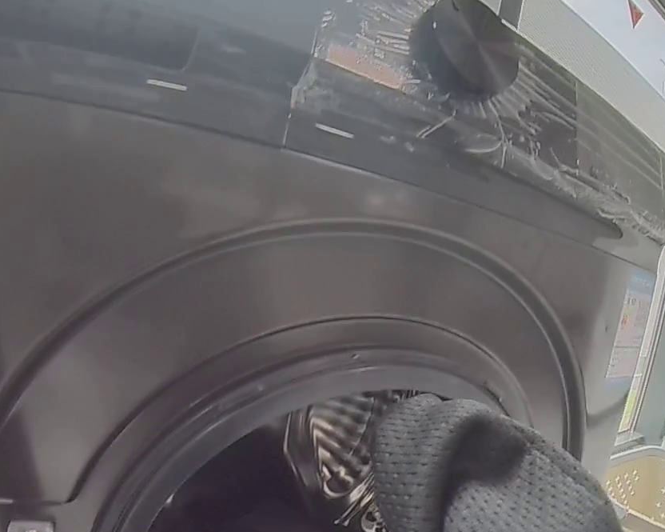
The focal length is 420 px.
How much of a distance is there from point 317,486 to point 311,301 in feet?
1.478

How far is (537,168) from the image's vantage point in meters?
0.234

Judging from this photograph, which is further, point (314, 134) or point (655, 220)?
point (655, 220)

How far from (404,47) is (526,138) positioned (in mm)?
94

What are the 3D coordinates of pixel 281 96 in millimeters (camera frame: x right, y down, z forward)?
(-24, -72, 177)

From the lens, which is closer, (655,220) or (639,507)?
(655,220)

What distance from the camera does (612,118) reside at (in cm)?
27.8

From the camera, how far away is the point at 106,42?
0.150m

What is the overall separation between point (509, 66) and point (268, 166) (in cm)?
14.4

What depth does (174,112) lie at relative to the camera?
0.166 m

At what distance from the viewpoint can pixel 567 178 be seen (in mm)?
245

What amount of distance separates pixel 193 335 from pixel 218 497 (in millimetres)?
343

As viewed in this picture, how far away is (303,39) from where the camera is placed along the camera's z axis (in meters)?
0.173

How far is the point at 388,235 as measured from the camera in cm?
21.3

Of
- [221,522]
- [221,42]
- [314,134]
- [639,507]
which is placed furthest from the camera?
[639,507]

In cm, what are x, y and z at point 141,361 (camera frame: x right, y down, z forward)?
(-8.5, 4.0, 17.9)

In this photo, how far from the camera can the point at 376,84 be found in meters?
0.188

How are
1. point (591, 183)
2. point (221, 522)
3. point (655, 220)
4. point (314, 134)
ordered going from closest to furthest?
point (314, 134) → point (591, 183) → point (655, 220) → point (221, 522)

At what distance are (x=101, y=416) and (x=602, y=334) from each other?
0.355 metres

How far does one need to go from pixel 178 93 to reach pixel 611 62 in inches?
63.24

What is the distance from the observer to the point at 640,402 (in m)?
1.535

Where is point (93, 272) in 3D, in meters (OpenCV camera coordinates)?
(-0.098, 0.001, 0.165)
